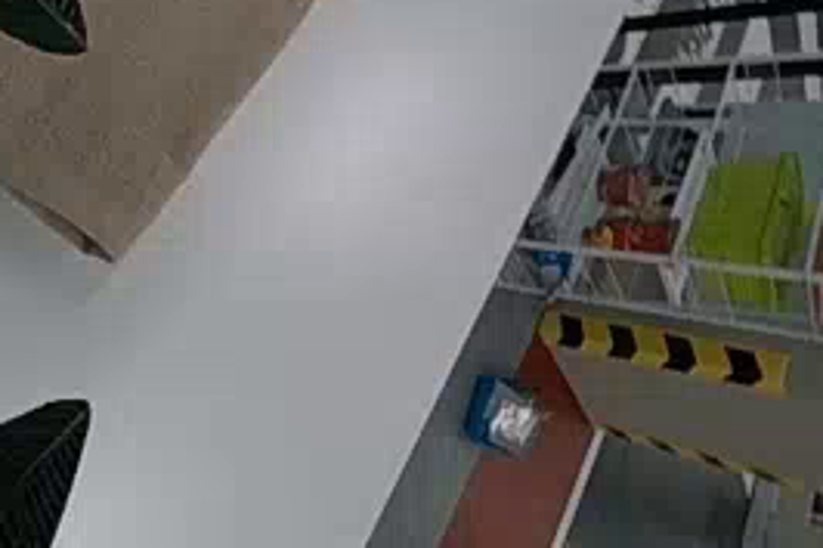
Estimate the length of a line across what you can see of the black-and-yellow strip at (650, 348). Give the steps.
Real span ≈ 80.8 cm
Edge pixels: (539, 327), (788, 375)
Span in pixels = √((788 − 539)² + (375 − 327)²) = 254 px
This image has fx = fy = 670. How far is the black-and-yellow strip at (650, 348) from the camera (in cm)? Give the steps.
Depth = focal length × real span / span in pixels = 670 × 80.8 / 254 = 213.1 cm
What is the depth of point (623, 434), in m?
2.93
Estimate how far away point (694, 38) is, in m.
3.59
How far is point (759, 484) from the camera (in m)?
5.64
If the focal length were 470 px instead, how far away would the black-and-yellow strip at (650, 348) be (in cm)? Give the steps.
Depth = focal length × real span / span in pixels = 470 × 80.8 / 254 = 149.5 cm
